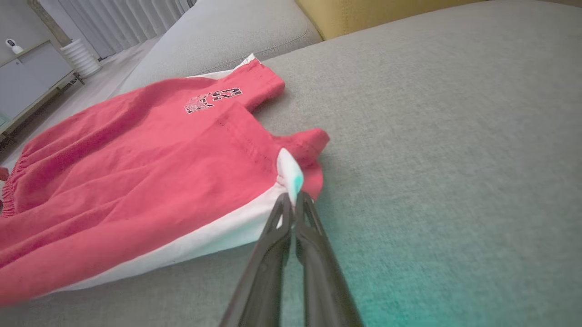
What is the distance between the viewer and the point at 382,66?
0.727ft

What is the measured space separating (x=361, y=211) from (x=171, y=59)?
2.079 feet

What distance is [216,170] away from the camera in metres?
0.15

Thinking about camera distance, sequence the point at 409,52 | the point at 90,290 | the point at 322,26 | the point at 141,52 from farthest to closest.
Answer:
the point at 141,52, the point at 322,26, the point at 409,52, the point at 90,290

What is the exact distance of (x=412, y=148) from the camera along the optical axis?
0.485 ft

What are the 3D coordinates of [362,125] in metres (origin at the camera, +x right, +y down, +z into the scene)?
(0.055, -0.044, 0.172)

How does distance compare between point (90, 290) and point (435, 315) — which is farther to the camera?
point (90, 290)

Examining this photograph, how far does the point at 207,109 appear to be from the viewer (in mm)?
221

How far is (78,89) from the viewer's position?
7.632 feet

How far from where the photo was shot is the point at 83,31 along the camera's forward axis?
9.564 ft

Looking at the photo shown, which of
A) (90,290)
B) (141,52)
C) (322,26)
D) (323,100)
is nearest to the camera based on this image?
(90,290)

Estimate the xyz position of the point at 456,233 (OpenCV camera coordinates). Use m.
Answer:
(0.084, 0.026, 0.112)

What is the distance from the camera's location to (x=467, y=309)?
3.71 inches

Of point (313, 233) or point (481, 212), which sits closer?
point (313, 233)

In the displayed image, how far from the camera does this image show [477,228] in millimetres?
111

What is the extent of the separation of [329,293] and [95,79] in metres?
3.41

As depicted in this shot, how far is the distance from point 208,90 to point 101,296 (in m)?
0.22

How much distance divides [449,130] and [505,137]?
32 millimetres

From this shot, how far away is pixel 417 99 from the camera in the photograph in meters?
0.18

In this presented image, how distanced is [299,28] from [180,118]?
0.44 m

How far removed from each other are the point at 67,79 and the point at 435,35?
3.42 m

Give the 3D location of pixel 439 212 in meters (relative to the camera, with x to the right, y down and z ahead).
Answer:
(0.080, 0.017, 0.120)

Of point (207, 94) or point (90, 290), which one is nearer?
point (90, 290)
